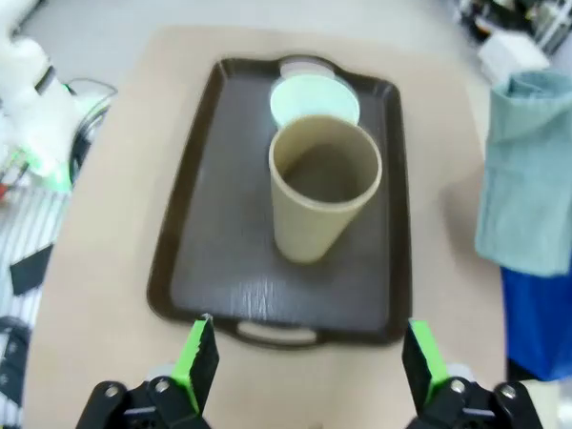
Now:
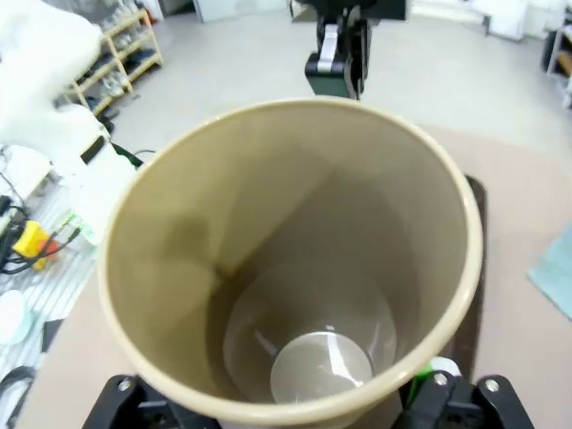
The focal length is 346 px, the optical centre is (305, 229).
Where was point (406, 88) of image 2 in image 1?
[299, 3]
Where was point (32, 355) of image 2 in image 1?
[3, 304]
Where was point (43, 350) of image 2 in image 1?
[16, 293]
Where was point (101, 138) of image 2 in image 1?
[50, 68]
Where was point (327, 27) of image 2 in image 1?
out of view
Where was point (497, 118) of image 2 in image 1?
[388, 31]
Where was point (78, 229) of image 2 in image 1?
[26, 164]
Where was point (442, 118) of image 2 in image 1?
[335, 31]
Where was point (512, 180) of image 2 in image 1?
[418, 82]
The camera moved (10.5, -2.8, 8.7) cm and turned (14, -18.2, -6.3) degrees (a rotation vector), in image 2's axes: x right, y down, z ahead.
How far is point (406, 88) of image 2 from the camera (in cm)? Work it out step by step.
Same point in image 1: (299, 3)
Lens distortion: too large to triangulate
Depth ~ 214.1 cm
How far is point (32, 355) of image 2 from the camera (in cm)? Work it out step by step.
Same point in image 1: (3, 304)
Lens distortion: too large to triangulate
Depth ~ 47.1 cm
